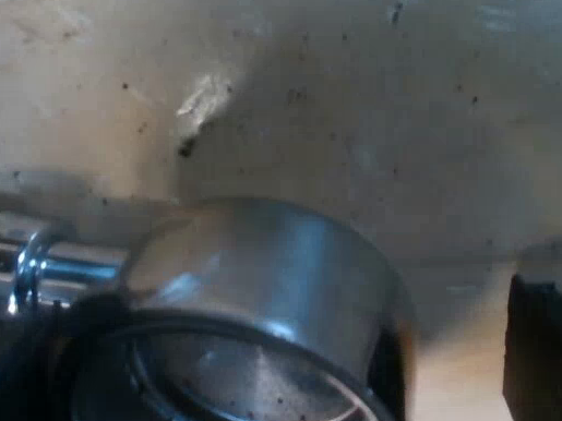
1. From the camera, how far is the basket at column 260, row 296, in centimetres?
Along the camera's viewing axis, the basket at column 260, row 296 is 9.0 cm out.
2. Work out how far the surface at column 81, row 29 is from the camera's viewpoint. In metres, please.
The estimated depth of the surface at column 81, row 29 from the camera is 0.125 m.
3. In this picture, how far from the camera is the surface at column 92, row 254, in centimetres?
The surface at column 92, row 254 is at a depth of 13.6 cm.
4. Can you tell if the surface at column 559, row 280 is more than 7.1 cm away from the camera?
Yes.
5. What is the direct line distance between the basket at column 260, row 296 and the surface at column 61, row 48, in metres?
The real-world distance between the basket at column 260, row 296 and the surface at column 61, row 48 is approximately 0.070 m.
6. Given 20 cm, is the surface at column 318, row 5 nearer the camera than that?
Yes.
